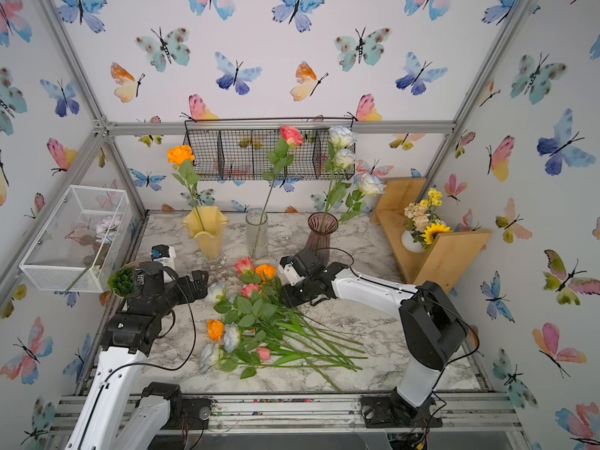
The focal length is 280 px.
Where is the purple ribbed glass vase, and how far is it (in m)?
(321, 224), 0.950 m
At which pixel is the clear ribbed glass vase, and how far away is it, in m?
(256, 224), 0.956 m
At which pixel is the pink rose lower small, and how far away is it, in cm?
(265, 354), 83.3 cm
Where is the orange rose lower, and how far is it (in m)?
(216, 328), 0.860 m
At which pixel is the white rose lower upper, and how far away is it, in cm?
(231, 336), 83.5 cm
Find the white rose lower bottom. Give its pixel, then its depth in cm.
(209, 356), 79.6 cm
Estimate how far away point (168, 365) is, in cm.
84.3
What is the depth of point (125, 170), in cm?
108.9
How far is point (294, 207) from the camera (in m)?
1.239
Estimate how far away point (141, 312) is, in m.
0.537
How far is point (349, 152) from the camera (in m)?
0.844
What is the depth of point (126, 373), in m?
0.452
